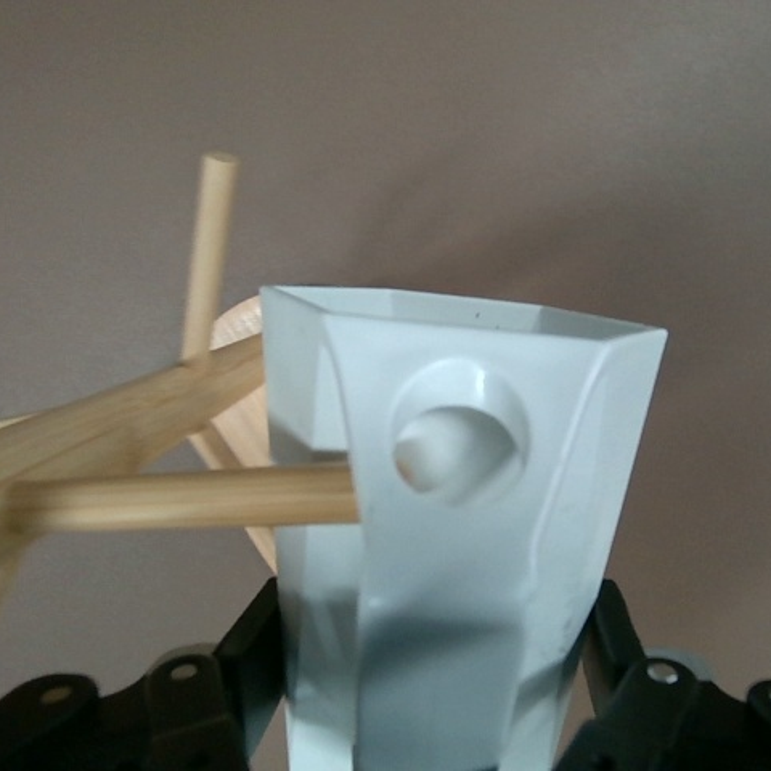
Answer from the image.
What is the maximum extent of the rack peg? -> 6.1 cm
